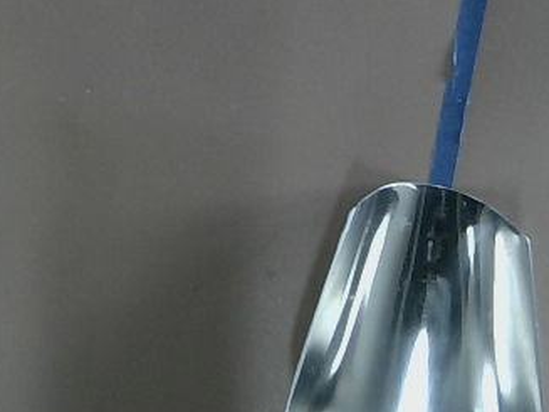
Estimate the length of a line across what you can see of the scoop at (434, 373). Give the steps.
True span ~ 9.3 cm
Edges: (296, 373), (538, 373)
Apparent span = 538 - 296 = 242 px
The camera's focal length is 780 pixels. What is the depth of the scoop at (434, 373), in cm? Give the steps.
Depth = focal length * true span / apparent span = 780 * 9.3 / 242 = 30.0 cm
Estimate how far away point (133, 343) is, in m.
0.334
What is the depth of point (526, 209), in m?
0.315
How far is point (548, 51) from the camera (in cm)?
31.1
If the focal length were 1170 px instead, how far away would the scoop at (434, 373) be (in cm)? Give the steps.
Depth = focal length * true span / apparent span = 1170 * 9.3 / 242 = 45.0 cm
